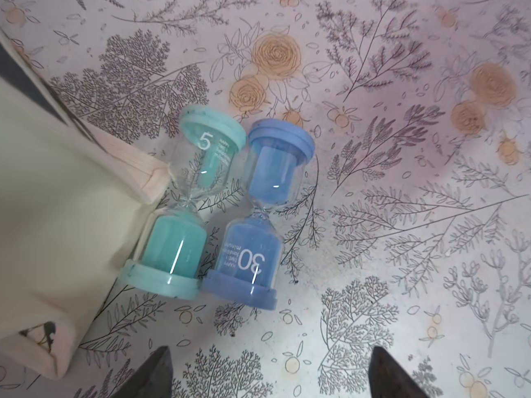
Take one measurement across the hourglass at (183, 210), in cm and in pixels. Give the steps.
Real span: about 10.0 cm
Edge pixels: (156, 292), (217, 111)
Span in pixels = sqrt((217 - 156)^2 + (292 - 111)^2) = 191 px
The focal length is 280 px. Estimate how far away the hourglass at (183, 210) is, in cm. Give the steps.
Distance = focal length * real span / span in pixels = 280 * 10.0 / 191 = 14.7 cm
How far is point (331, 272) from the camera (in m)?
0.183
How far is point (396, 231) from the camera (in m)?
0.193
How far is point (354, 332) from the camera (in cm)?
17.6
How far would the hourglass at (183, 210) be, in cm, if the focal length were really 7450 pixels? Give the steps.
Distance = focal length * real span / span in pixels = 7450 * 10.0 / 191 = 390.1 cm
